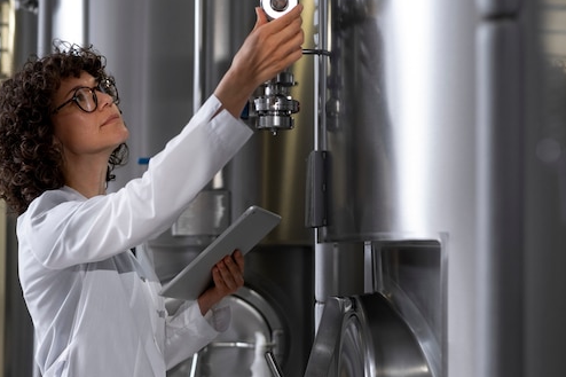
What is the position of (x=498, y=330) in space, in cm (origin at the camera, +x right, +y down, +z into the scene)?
(20, 13, 90)

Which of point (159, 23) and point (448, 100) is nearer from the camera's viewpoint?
point (448, 100)

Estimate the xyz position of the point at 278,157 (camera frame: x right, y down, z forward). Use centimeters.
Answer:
(-1, -7, 201)

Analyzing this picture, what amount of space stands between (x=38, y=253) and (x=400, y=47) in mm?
584

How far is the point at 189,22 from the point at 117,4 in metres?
0.16

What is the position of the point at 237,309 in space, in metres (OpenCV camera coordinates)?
(-0.10, 0.26, 2.06)

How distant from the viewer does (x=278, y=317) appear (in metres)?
2.07

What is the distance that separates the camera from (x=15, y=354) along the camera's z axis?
2.43 metres

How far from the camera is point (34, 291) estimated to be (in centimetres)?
141

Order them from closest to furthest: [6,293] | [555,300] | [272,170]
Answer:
[555,300] → [272,170] → [6,293]

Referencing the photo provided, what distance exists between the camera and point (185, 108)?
2010mm

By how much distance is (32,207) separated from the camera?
1.37 m

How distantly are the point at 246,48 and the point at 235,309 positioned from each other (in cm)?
96

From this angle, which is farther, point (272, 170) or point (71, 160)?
point (272, 170)

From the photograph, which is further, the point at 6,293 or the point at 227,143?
the point at 6,293

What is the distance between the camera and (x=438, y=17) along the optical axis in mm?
1028

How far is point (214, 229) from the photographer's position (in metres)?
1.97

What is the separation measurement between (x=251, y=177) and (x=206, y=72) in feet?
0.77

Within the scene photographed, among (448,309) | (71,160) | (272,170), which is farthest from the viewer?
(272,170)

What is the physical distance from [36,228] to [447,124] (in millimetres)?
633

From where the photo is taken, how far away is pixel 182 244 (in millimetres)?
1984

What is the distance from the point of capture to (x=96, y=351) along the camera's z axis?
1344 mm

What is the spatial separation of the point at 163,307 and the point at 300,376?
25.1 inches
